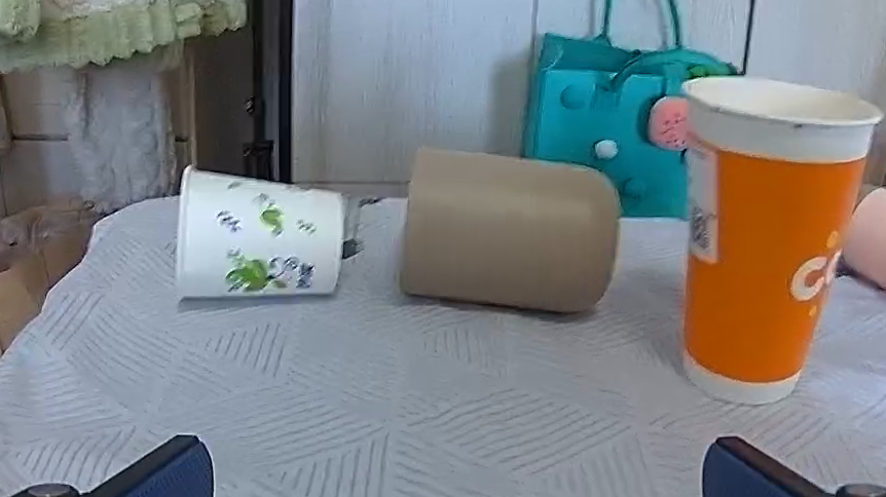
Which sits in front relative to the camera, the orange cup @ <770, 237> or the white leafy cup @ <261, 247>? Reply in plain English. In this photo, of the orange cup @ <770, 237> and the white leafy cup @ <261, 247>, the one closer to the camera is the orange cup.
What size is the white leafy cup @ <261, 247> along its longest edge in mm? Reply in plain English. Measured along its longest side, the white leafy cup @ <261, 247> is about 81mm.
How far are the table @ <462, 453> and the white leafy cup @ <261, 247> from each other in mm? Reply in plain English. The distance of the table @ <462, 453> from the white leafy cup @ <261, 247> is about 141mm.
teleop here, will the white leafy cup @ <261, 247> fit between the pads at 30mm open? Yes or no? No
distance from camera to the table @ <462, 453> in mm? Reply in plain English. Along the camera's viewing axis, the table @ <462, 453> is 285mm out.
